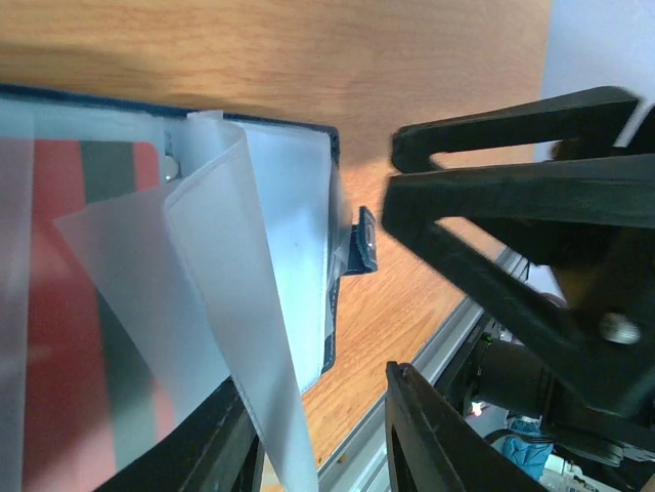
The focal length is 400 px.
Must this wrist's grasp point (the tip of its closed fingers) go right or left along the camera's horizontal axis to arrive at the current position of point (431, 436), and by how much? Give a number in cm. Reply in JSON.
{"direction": "right", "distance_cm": 1.7}

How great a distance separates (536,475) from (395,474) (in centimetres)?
76.2

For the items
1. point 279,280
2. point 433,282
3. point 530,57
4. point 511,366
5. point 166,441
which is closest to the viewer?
point 166,441

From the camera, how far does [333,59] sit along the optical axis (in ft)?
0.505

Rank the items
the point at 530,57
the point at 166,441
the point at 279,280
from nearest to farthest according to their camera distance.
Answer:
the point at 166,441, the point at 279,280, the point at 530,57

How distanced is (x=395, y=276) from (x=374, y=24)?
0.131 metres

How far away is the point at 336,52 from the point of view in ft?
0.509

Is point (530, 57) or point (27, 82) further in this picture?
point (530, 57)

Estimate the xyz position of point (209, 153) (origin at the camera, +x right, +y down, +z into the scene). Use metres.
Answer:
(-0.029, -0.023, 0.102)

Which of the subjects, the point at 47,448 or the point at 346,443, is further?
the point at 346,443

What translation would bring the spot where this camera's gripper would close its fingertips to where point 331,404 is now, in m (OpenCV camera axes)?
(0.003, 0.045, 0.100)

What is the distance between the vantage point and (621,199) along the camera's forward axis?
0.269 ft

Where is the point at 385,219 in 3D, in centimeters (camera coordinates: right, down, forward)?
(1.6, -0.6, 10.8)

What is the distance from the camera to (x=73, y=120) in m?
0.077

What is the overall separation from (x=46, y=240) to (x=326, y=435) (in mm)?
164

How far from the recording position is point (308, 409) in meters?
0.179

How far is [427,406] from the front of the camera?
0.233 ft

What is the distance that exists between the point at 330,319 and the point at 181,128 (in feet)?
0.322

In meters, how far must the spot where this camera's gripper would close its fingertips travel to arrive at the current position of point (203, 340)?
0.038

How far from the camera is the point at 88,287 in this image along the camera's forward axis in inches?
3.27

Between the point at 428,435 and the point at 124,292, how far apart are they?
0.230ft

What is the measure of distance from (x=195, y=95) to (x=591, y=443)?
36.3 centimetres

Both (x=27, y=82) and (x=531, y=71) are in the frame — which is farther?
(x=531, y=71)

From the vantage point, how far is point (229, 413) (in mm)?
71

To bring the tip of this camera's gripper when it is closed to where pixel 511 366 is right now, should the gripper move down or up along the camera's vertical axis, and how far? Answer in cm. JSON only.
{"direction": "down", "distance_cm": 7.8}

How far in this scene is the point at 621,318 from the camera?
0.313 feet

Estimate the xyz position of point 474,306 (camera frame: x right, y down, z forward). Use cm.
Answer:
(15.1, 6.4, 40.1)
